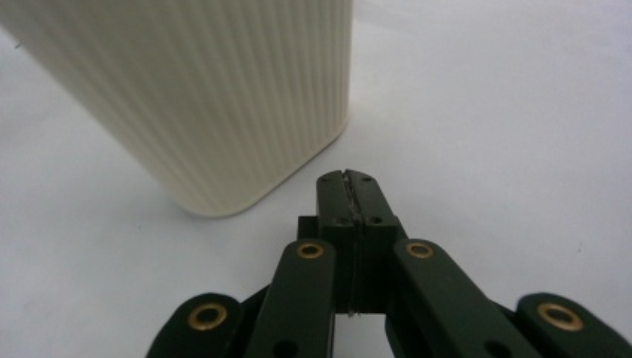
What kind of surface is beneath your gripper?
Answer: A plain white surface.
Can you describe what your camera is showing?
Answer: My closed black gripper is in front of a ribbed, off-white object that stands on a plain white surface.
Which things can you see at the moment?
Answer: I can see a ribbed cream-coloured object and my own black gripper.
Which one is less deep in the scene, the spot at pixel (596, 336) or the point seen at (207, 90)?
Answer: the spot at pixel (596, 336)
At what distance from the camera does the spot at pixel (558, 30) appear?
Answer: 18.9 centimetres
